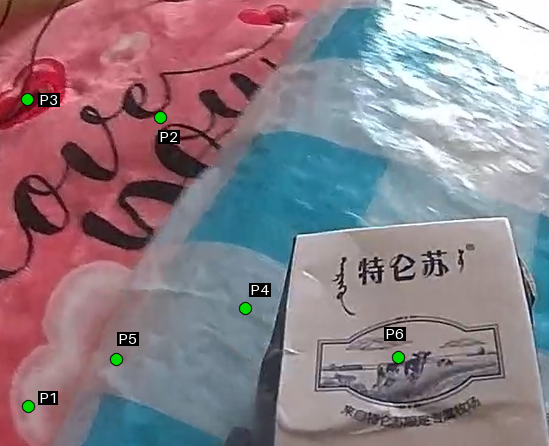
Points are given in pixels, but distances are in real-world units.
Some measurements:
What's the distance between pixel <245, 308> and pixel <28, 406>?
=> Roughly 14.7 cm.
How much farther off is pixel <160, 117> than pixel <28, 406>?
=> Roughly 13.9 cm.
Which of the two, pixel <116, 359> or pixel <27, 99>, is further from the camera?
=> Pixel <27, 99>.
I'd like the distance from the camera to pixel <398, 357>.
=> Roughly 9.9 cm.
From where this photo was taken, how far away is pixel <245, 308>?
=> Roughly 15.0 cm.
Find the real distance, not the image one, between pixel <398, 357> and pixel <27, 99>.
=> Roughly 40.2 cm.
